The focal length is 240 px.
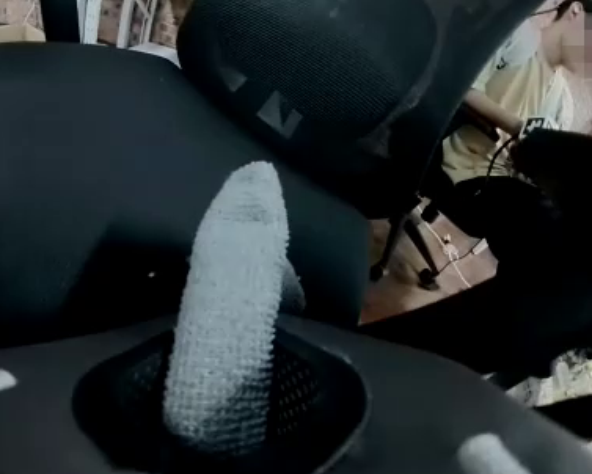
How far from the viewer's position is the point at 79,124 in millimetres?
126

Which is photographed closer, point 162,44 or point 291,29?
point 291,29

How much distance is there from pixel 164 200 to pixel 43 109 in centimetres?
14.4

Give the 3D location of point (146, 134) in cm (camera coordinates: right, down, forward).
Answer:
(-13.4, -9.2, 17.3)

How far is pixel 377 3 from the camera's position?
0.23m

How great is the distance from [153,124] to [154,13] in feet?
4.90

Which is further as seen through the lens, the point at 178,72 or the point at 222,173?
the point at 178,72

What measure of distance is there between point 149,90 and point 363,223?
32.2cm

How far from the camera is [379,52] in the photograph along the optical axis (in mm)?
246

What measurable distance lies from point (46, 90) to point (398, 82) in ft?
1.28

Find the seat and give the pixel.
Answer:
(32,187)

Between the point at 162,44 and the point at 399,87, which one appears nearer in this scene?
the point at 399,87

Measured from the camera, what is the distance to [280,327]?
0.08m

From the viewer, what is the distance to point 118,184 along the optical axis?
125 mm

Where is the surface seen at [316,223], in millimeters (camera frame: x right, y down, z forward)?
(20, -13, 236)

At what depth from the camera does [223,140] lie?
0.826ft

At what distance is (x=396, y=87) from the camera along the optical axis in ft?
0.83

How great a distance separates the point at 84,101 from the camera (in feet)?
0.46

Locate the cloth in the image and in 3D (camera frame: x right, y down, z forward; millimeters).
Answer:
(230, 298), at (-20, 20, 72)
